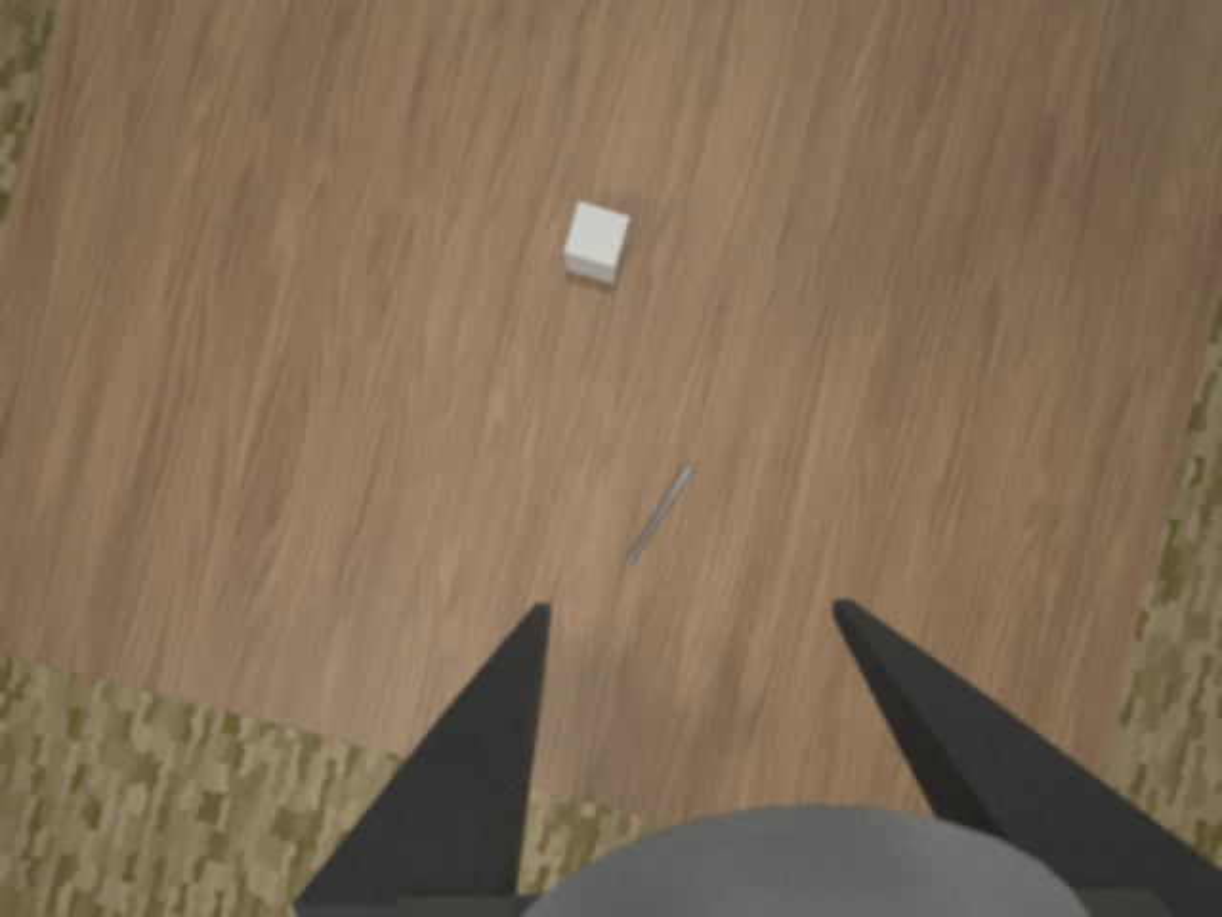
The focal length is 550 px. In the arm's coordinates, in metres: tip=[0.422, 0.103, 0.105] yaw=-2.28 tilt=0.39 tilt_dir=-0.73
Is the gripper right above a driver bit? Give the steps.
Driver bit: at (657, 514)
Where the gripper would land: (644, 525)
Gap right in the image ≈ 0.008 m
Gap up in the image ≈ 0.007 m
Image right, in the arm's axes = (cos(yaw), sin(yaw)) = (cos(-2.28), sin(-2.28)) = (-0.651, -0.759)
Image up, in the arm's axes = (-sin(yaw), cos(yaw)) = (0.759, -0.651)
Move = gap right × image right + gap up × image up = 0.008 × (-0.651, -0.759) + 0.007 × (0.759, -0.651) = (0.000, -0.011) m
New position = tip + move = (0.422, 0.103) + (0.000, -0.011) = (0.422, 0.092) m
Distance to move = √(0.000² + (-0.011)²) = 0.011 m
Lined up (within 0.02 m)? 0.011 < 0.02, so yes
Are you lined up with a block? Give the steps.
Block: at (596, 241)
Where the gripper would land: (644, 525)
Gap right in the image ≈ -0.026 m
Gap up in the image ≈ 0.157 m
Image right, in the arm's axes = (cos(yaw), sin(yaw)) = (cos(-2.28), sin(-2.28)) = (-0.651, -0.759)
Image up, in the arm's axes = (-sin(yaw), cos(yaw)) = (0.759, -0.651)
Move = gap right × image right + gap up × image up = -0.026 × (-0.651, -0.759) + 0.157 × (0.759, -0.651) = (0.136, -0.082) m
New position = tip + move = (0.422, 0.103) + (0.136, -0.082) = (0.558, 0.021) m
Distance to move = √(0.136² + (-0.082)²) = 0.159 m
Lined up (within 0.02 m)? 0.159 ≥ 0.02, so no
